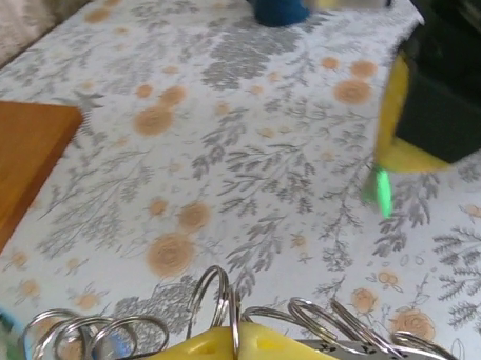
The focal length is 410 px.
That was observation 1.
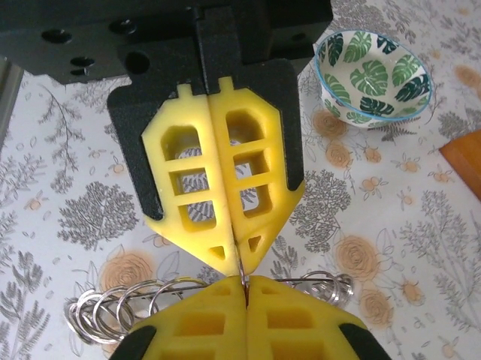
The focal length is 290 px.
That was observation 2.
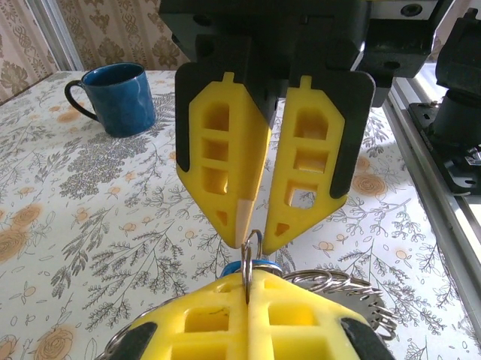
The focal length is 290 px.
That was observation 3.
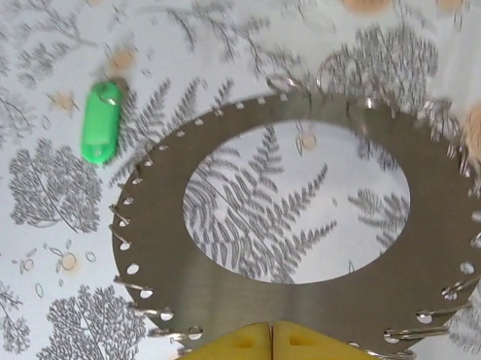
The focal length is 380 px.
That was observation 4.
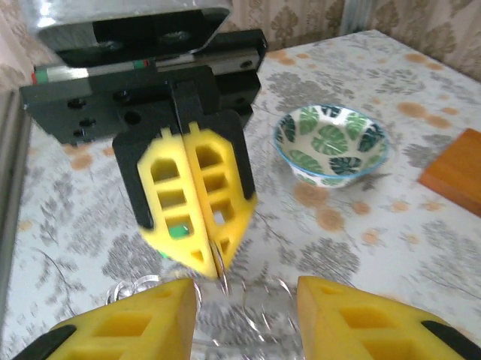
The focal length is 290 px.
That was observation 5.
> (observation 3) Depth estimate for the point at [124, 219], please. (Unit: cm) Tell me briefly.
31.9 centimetres from the camera.
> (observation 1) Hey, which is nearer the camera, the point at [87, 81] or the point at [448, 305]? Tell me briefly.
the point at [448, 305]
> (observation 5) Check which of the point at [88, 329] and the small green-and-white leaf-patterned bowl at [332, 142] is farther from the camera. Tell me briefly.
The small green-and-white leaf-patterned bowl at [332, 142] is further away.
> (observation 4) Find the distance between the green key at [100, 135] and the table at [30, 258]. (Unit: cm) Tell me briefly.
roughly 7.9 centimetres
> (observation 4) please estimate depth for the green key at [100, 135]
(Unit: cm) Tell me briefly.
Depth: 21.8 centimetres.
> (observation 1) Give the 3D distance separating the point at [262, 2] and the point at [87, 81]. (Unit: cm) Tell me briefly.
24.1 centimetres or so.
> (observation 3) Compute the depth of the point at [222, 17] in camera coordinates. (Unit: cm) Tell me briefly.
Approximately 9.8 centimetres.
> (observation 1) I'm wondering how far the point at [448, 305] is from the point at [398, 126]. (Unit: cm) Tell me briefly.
Just about 16.7 centimetres.
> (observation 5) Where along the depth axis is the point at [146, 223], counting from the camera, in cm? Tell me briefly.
Somewhere near 11.3 centimetres.
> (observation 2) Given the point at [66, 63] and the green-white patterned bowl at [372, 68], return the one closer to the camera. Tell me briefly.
the point at [66, 63]
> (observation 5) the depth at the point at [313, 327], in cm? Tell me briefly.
Depth: 7.5 centimetres.
